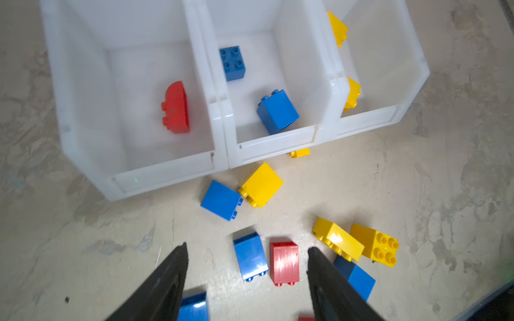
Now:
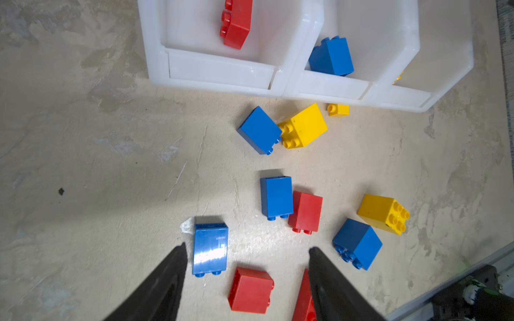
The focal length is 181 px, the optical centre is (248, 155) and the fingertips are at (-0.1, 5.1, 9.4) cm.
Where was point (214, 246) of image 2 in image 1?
out of view
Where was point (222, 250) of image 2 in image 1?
out of view
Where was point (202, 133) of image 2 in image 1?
[171, 217]
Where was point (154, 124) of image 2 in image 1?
[129, 222]
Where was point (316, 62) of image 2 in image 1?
[264, 118]
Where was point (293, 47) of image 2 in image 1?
[216, 138]
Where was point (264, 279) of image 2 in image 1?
out of view
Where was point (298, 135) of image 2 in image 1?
[252, 199]
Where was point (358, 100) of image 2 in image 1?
[311, 143]
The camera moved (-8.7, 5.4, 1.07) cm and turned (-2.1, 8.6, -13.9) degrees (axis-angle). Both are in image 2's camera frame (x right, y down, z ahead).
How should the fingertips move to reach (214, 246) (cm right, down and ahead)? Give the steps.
In image 1: out of view, so can't triangulate
Depth by eye: about 17.1 cm
Right of the camera: about -3.2 cm
Down from the camera: about 8.1 cm
From the fingertips = (right, down, depth) - fingertips = (-3.2, 8.1, 17.1) - (-0.1, 5.1, 9.4) = (-3.1, 3.0, 7.7) cm
If I closed now, would that point be between the fingertips? no
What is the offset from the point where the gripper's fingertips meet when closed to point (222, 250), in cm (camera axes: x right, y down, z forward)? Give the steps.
In image 1: out of view, so can't triangulate
Depth by eye: about 17.4 cm
Right of the camera: about -2.6 cm
Down from the camera: about 8.6 cm
From the fingertips = (right, down, depth) - fingertips = (-2.6, 8.6, 17.4) - (-0.1, 5.1, 9.4) = (-2.5, 3.5, 8.0) cm
If I closed now, would that point be between the fingertips? no
